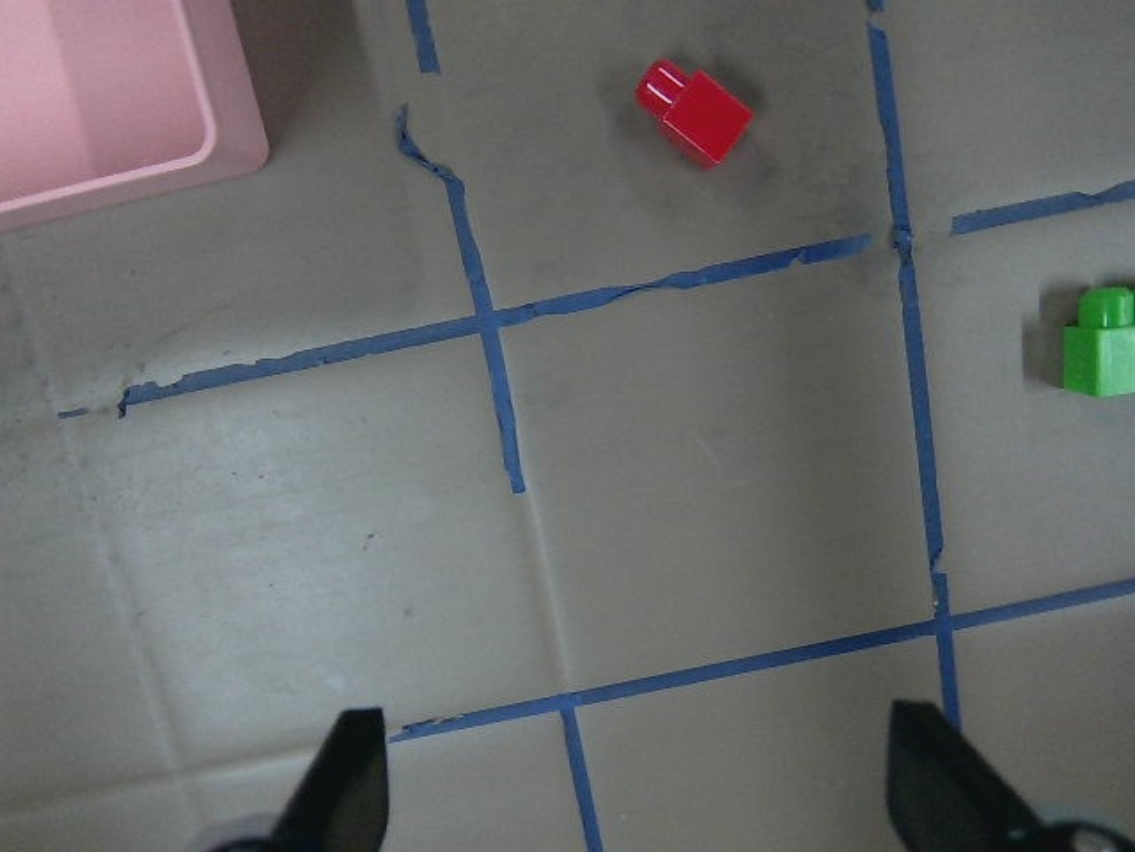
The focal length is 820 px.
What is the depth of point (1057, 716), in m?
0.529
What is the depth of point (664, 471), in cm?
48.8
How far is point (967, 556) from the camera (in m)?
0.504
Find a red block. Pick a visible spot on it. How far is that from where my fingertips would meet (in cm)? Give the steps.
Where the fingertips would meet: pixel (631, 723), depth ≈ 16.0 cm
Red block: pixel (703, 119), depth ≈ 41.9 cm
Ahead = object depth - fingertip depth = 41.9 - 16.0 = 25.9 cm
Right of the fingertips ≈ 5.5 cm
Down from the fingertips ≈ -21.3 cm
Straight-line distance = √(ahead² + right² + down²) = √(25.9² + 5.5² + (-21.3)²) = 34.0 cm
